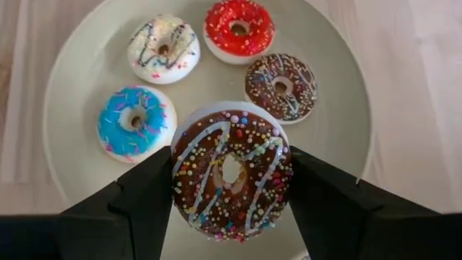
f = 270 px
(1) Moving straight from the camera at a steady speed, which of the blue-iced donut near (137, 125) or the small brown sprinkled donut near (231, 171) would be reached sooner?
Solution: the small brown sprinkled donut
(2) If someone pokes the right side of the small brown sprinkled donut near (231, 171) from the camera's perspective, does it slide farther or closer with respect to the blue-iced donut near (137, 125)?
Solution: closer
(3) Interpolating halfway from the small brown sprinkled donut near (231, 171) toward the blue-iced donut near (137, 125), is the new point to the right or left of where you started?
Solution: left
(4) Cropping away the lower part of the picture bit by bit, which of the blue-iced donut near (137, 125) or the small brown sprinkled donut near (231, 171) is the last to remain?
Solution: the blue-iced donut
